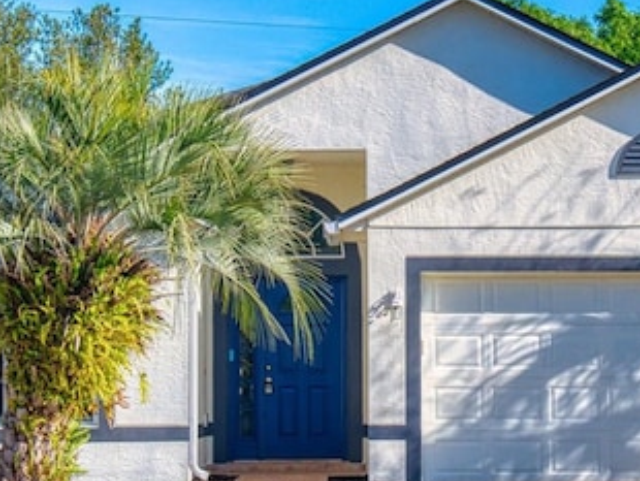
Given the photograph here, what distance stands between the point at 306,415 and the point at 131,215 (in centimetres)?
549

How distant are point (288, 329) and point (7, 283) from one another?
533 centimetres

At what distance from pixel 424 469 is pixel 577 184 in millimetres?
3437

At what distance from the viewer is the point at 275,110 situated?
1526cm

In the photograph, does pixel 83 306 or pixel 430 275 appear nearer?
pixel 83 306

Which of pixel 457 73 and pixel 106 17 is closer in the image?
pixel 457 73

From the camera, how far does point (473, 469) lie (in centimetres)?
1369

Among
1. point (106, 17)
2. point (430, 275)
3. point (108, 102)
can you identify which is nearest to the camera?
point (108, 102)

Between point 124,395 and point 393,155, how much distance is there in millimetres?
4206

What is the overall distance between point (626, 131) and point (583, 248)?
1326 mm

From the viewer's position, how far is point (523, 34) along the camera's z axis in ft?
51.4

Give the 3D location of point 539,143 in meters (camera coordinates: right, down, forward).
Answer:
(2.34, -1.03, 13.74)

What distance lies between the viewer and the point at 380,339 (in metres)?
13.7

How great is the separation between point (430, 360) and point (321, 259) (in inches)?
107

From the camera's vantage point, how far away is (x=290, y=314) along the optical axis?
53.1 ft

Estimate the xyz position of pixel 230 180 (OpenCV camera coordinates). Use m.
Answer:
(-0.81, -0.54, 11.64)

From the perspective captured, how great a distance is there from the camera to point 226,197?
11.7 meters

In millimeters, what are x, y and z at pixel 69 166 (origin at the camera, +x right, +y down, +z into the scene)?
(-2116, -627, 10958)

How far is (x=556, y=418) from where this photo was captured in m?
13.7

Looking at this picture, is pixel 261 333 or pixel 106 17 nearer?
pixel 261 333

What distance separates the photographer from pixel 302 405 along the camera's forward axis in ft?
52.3

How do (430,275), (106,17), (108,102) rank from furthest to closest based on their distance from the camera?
1. (106,17)
2. (430,275)
3. (108,102)

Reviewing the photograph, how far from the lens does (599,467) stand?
13691 mm
